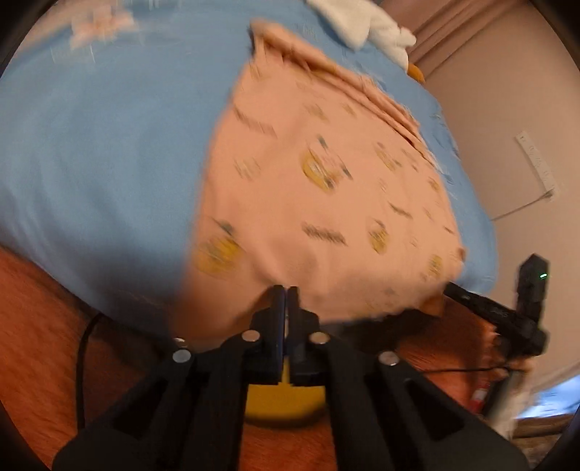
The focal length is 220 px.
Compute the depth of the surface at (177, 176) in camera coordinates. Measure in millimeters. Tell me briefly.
The distance between the lens and the surface at (177, 176) is 98 mm.
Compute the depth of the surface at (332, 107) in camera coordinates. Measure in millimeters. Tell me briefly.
The distance between the lens and the surface at (332, 107) is 205 mm.
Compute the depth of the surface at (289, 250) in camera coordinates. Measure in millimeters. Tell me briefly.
The distance between the lens and the surface at (289, 250) is 118 mm.
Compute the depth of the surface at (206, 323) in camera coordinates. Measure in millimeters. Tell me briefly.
The distance between the lens and the surface at (206, 323) is 102 mm.
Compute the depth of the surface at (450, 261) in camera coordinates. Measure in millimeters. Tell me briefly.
The distance between the lens and the surface at (450, 261) is 240 mm.
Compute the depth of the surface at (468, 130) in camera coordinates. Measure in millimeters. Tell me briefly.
The distance between the lens and the surface at (468, 130) is 953 mm.
